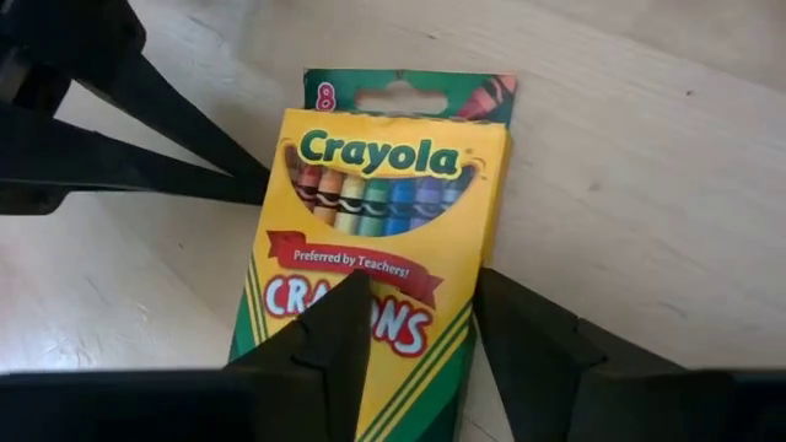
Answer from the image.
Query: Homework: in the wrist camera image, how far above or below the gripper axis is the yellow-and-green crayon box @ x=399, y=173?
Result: up by 30 mm
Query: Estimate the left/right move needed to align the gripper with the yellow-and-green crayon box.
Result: left by 8 mm
